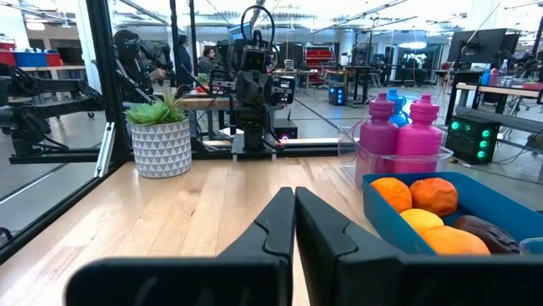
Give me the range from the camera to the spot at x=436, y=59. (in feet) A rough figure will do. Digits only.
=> 17
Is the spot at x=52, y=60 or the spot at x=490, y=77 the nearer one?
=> spot at x=490, y=77
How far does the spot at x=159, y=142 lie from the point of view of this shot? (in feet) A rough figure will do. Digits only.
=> 2
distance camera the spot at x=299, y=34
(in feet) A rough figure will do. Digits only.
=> 18
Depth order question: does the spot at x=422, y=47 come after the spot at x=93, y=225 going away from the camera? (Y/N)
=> Y
